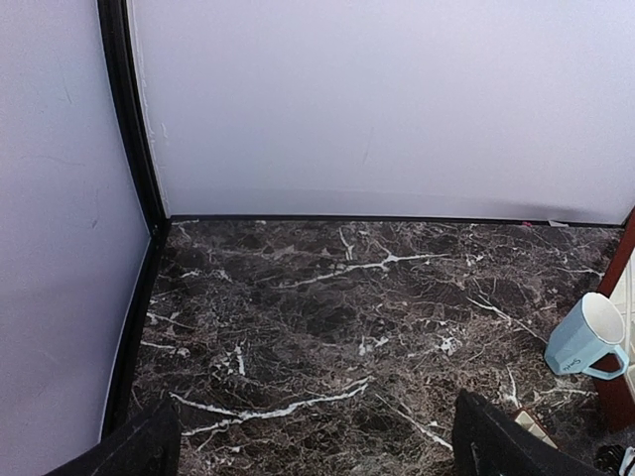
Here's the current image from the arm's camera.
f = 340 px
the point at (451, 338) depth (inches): 16
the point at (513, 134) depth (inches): 20
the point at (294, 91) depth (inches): 18
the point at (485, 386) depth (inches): 14
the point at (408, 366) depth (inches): 15
